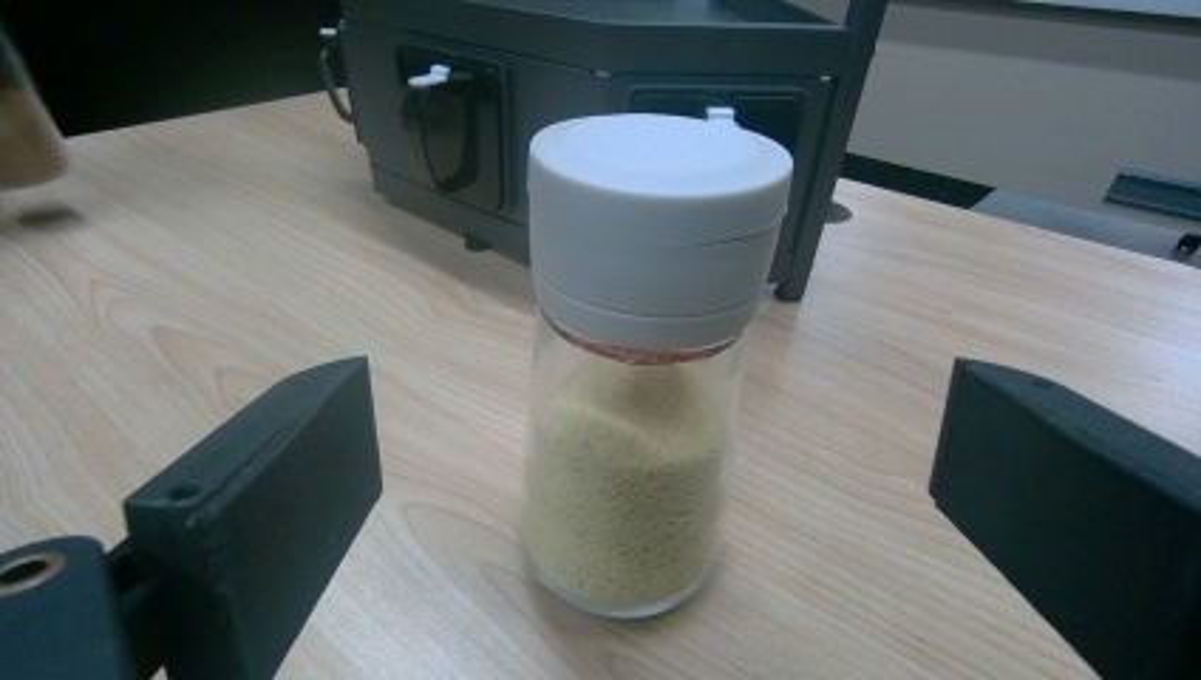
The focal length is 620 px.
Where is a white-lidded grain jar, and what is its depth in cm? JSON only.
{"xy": [655, 188], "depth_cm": 13.5}
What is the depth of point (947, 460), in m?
0.094
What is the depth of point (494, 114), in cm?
36.9
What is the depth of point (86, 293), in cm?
37.4
